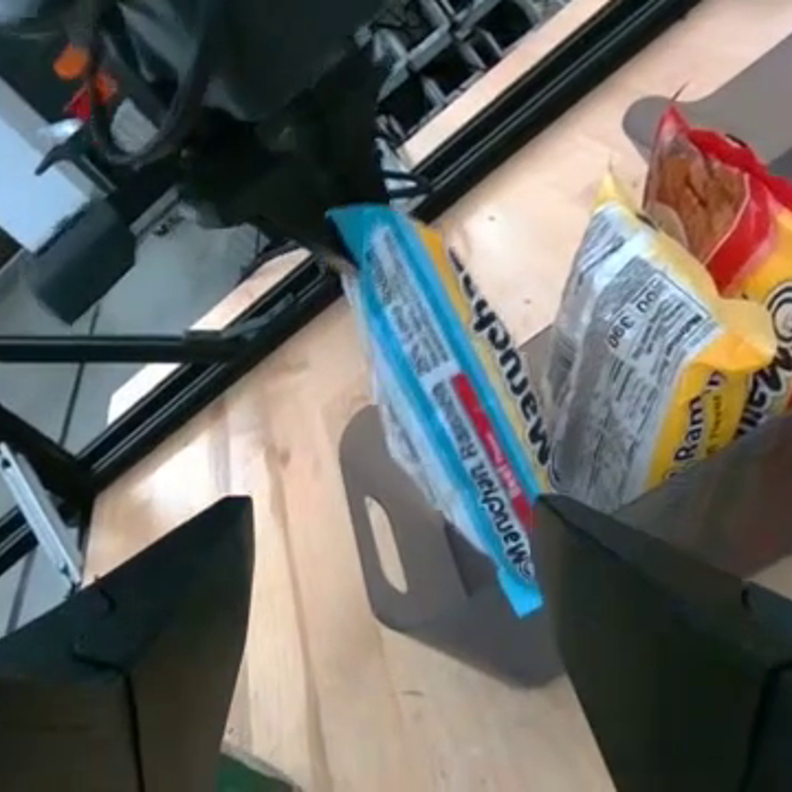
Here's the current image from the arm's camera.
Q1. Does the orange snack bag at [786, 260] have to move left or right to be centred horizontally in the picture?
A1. left

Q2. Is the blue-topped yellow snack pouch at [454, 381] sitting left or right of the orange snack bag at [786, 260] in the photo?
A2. left

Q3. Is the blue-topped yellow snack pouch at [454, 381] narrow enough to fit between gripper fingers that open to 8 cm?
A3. yes

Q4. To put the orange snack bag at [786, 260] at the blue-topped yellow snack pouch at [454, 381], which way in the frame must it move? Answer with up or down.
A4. down

